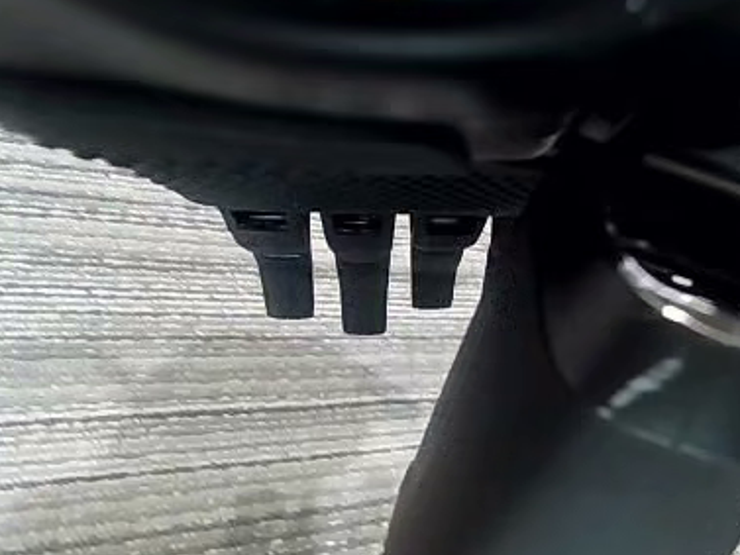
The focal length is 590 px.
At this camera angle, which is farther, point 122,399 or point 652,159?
point 122,399

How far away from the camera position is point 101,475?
0.755 ft

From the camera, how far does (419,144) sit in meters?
0.061

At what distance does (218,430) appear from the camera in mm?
253

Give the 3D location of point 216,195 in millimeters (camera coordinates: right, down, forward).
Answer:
(-20, -11, 82)

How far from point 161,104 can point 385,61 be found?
0.021 meters

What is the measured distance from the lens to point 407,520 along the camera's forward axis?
0.070m

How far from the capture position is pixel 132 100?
0.057m

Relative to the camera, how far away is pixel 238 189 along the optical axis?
0.079m

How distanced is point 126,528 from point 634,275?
8.97 inches

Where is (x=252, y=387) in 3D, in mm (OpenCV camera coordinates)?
(-52, 49, 266)

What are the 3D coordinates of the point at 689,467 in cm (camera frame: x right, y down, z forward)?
(2.8, 1.6, 4.8)

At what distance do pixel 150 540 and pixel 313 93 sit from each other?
0.718 feet

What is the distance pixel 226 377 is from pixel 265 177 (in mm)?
205

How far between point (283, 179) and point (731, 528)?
61 millimetres

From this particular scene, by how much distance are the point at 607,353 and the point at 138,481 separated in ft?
0.742

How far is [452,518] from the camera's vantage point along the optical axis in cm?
6.1

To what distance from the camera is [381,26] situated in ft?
0.164

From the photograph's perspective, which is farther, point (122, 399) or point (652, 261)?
point (122, 399)

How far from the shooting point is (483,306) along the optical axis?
6.6 centimetres
